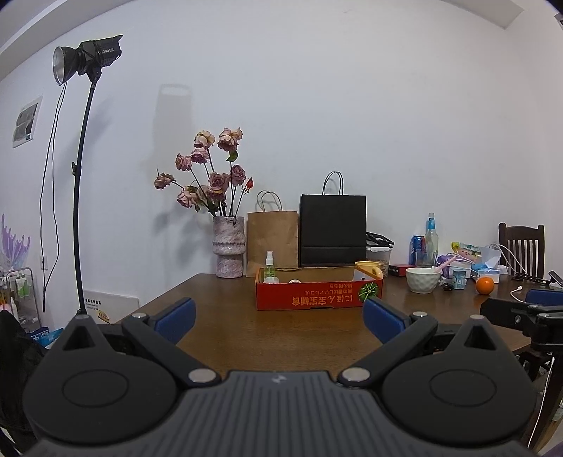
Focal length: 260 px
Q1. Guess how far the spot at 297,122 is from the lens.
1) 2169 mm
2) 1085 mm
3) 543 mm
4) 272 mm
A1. 2

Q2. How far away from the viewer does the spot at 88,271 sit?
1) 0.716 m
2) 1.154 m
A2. 2

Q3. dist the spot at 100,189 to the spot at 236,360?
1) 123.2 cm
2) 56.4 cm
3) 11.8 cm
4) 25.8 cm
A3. 1

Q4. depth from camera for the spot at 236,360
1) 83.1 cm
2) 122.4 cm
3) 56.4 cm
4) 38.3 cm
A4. 4

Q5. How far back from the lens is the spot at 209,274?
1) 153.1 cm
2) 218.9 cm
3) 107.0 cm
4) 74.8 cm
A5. 3

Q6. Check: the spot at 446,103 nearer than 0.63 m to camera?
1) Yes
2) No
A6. 2

